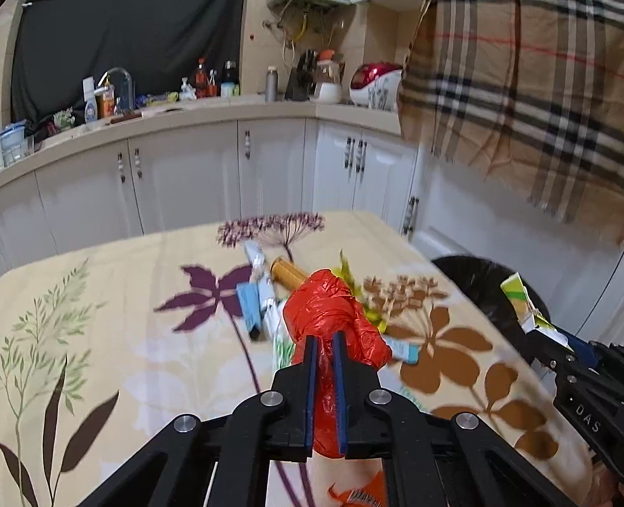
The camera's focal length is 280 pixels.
Prompt: For this image, determine the depth of the flowered tablecloth at [92, 332]. Give it in cm. No need to be exact. Digits only.
Response: 22

Prompt: For this image, determine the depth of the crumpled red plastic bag at [331, 314]. Give it in cm. No need to be exact. Digits only.
Response: 13

Prompt: For this image, determine the depth of point [267, 150]. Give it in cm. No need to be exact. Digits only.
Response: 110

Prompt: For this image, determine the depth of point [199, 404]. Give it in cm. No need to be exact. Digits only.
Response: 18

Prompt: For this image, determine the depth of point [453, 224]. Give it in cm. No need to be exact. Digits only.
Response: 65

Prompt: For this image, determine the depth of point [92, 250]. Give it in cm. No need to be exact. Digits only.
Response: 35

Prompt: How far would I have to move to get from the flowered tablecloth at [92, 332] to the crumpled red plastic bag at [331, 314] in a straight line? Give it in cm. No need to be exact. Digits only.
Response: 26

Prompt: Report the depth value at point [99, 251]. Give it in cm. No need to be exact. Digits only.
Response: 35

